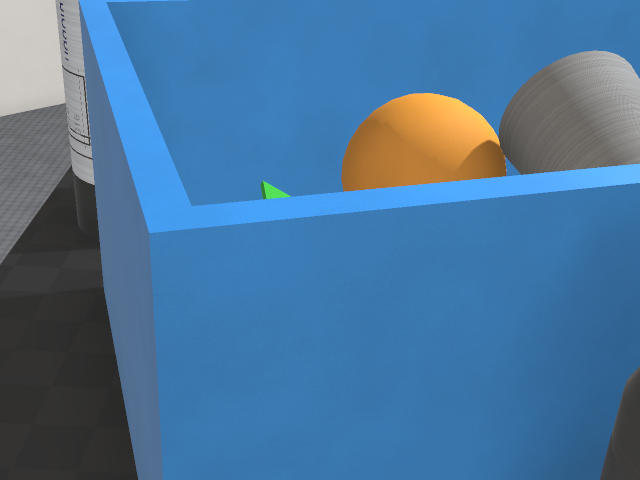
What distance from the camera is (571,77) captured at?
0.36 meters

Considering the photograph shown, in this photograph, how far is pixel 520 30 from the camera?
493 millimetres

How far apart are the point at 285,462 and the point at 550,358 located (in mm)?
89

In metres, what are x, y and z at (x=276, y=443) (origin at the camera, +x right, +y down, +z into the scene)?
(-0.013, 0.060, 0.249)

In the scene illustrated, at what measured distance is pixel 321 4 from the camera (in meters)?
0.45

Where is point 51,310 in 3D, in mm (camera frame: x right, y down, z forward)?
(-152, 40, 480)

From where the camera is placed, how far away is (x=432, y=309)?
0.798ft

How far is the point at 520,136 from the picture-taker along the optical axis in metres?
0.37

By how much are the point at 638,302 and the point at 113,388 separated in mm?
259

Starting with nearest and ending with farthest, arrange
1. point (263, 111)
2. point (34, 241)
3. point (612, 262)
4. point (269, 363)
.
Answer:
1. point (269, 363)
2. point (612, 262)
3. point (263, 111)
4. point (34, 241)

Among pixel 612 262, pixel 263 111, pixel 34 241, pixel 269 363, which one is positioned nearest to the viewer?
pixel 269 363

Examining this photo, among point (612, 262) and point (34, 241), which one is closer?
point (612, 262)

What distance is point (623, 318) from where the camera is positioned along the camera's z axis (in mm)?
269

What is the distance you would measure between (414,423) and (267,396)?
0.05 meters

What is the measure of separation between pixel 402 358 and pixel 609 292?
0.07 m

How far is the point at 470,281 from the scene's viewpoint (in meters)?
0.24

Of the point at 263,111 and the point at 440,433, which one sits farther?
the point at 263,111

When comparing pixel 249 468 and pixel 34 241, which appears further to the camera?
pixel 34 241

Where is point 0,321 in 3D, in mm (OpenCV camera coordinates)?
(-176, 45, 468)

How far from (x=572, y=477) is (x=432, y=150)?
0.15 meters

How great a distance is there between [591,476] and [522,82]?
0.902ft

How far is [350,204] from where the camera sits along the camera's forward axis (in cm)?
22.4

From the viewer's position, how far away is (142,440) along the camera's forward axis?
1.022 feet
